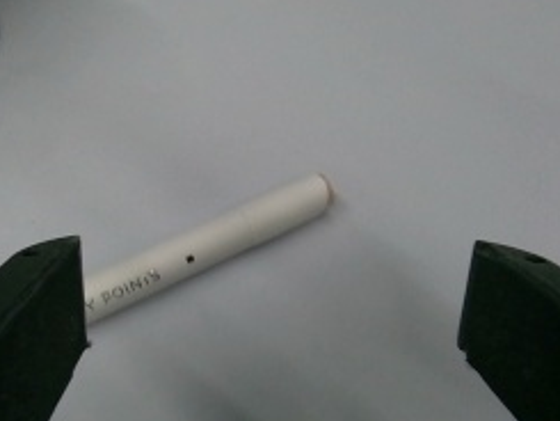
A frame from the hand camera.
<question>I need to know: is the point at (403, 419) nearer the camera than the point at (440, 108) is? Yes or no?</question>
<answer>yes</answer>
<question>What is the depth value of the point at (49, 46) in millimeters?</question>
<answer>183 millimeters</answer>
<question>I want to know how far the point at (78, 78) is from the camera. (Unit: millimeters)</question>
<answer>177 millimeters</answer>
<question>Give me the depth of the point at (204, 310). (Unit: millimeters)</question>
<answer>143 millimeters</answer>
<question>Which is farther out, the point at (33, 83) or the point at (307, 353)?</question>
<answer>the point at (33, 83)</answer>
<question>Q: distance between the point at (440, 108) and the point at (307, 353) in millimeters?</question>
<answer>98 millimeters</answer>
